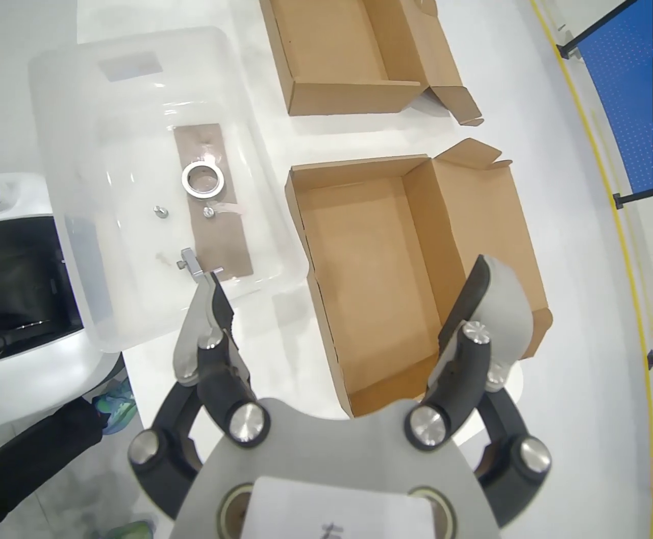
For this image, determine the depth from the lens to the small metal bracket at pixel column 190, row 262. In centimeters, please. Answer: 28.9
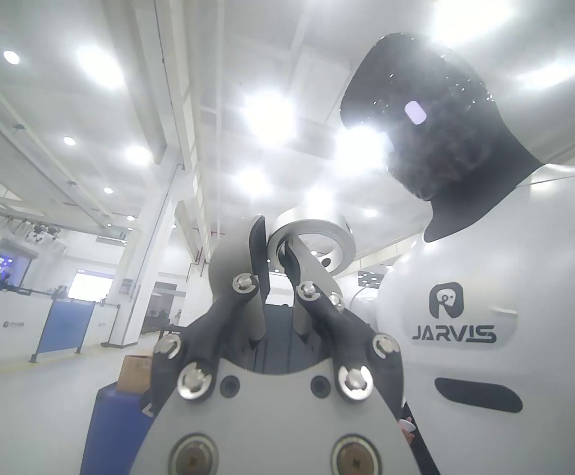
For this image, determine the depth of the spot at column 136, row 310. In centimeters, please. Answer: 480.4
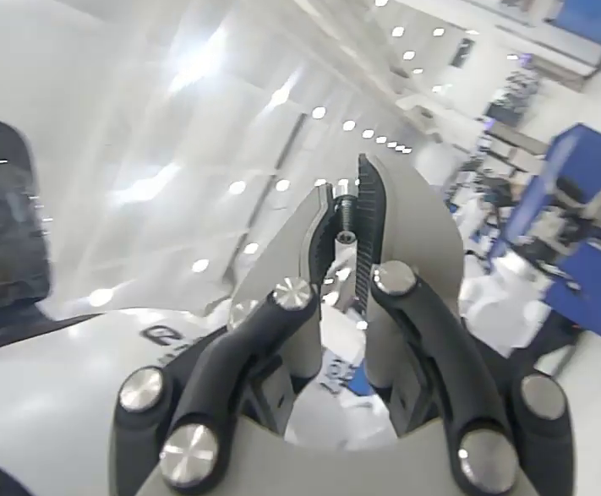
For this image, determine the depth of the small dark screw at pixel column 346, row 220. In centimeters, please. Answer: 12.5
